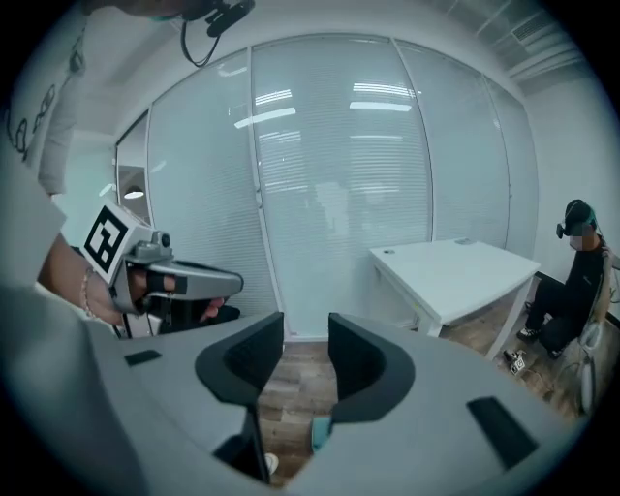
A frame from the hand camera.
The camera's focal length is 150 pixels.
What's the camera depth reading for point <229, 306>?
0.913 metres.
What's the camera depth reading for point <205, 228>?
0.933 metres.
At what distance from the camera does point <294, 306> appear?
1.027 metres.
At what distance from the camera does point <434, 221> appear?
0.770 metres.
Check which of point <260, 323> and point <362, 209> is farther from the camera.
Point <362, 209>.
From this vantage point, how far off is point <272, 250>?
0.935 metres.
